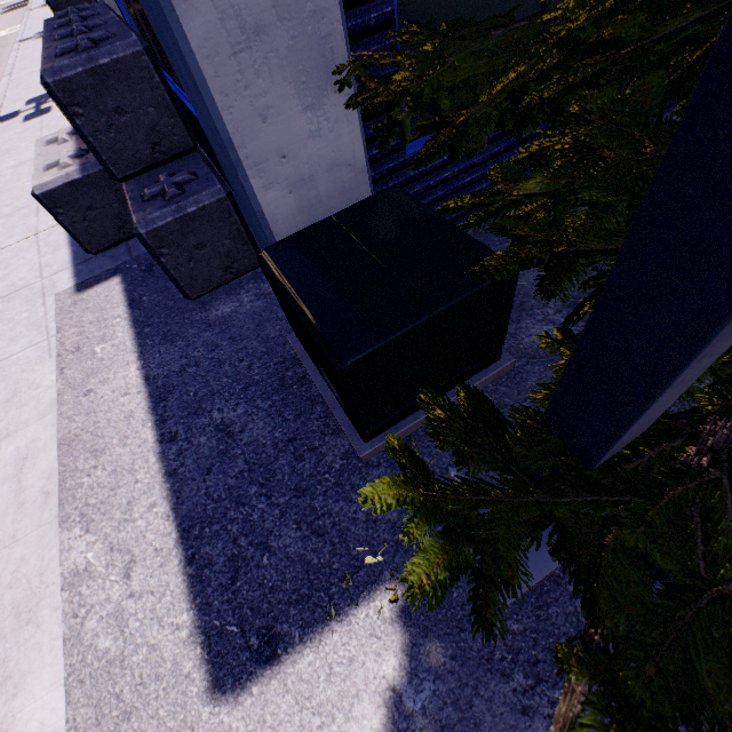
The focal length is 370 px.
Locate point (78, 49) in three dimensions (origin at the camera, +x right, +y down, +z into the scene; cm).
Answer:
(-261, -287, 333)

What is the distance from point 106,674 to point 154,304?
140 inches

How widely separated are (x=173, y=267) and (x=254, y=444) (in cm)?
207

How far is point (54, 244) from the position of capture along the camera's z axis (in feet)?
18.4

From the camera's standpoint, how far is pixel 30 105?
35.3 feet

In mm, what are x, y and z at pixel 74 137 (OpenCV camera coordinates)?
(-4098, -3212, 5152)

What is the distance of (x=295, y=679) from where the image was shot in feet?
7.08

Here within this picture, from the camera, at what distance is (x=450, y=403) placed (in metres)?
1.14

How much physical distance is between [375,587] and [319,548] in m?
0.46

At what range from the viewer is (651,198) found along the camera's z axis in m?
0.50

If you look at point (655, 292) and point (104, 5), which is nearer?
point (655, 292)

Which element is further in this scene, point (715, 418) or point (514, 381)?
point (514, 381)

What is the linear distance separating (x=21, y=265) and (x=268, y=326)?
4473 mm

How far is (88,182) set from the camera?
179 inches

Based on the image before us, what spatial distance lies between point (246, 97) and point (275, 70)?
0.77ft

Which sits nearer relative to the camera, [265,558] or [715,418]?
[715,418]

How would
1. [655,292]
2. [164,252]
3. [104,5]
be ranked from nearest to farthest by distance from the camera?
[655,292] → [164,252] → [104,5]

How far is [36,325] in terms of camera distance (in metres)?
4.71

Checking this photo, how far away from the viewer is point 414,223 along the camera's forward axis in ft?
8.62

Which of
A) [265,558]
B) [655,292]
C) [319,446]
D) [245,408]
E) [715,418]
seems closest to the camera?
[655,292]

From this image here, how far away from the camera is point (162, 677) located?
2.29 metres

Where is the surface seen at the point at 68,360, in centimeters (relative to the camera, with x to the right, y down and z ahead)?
(-337, -6, 414)

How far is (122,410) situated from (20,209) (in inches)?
225
